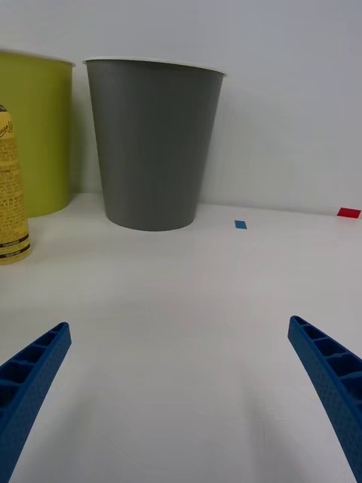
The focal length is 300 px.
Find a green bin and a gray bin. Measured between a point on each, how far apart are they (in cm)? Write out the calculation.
Green bin: pixel (34, 132), depth ≈ 42.4 cm
Gray bin: pixel (154, 147), depth ≈ 40.7 cm
Gap in the image plane ≈ 17.8 cm
Depth gap = 42.4 − 40.7 = 1.7 cm
Straight-line distance = √(gap in the image plane² + depth gap²) = √(17.8² + 1.7²) = 17.9 cm
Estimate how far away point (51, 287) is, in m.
0.312
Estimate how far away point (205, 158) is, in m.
0.476
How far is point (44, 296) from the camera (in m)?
0.296
